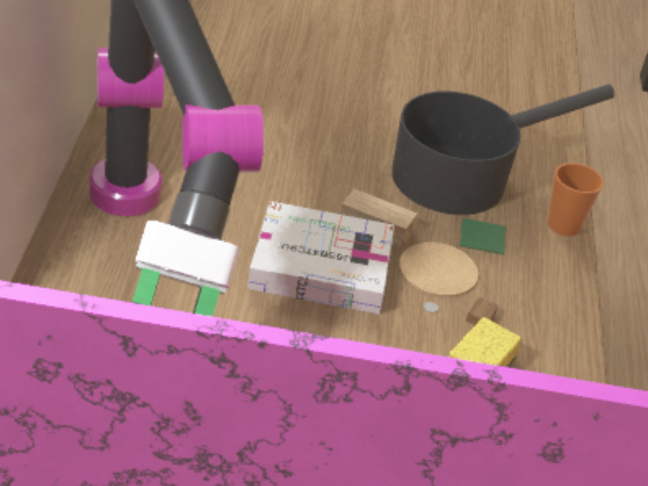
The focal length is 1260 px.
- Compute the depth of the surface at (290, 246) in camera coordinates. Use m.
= 1.59
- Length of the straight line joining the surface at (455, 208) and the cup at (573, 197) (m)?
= 0.16
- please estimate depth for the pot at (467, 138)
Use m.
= 1.86
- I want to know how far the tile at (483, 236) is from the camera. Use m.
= 1.72
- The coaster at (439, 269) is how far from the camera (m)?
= 1.65
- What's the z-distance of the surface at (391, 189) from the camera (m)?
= 1.78
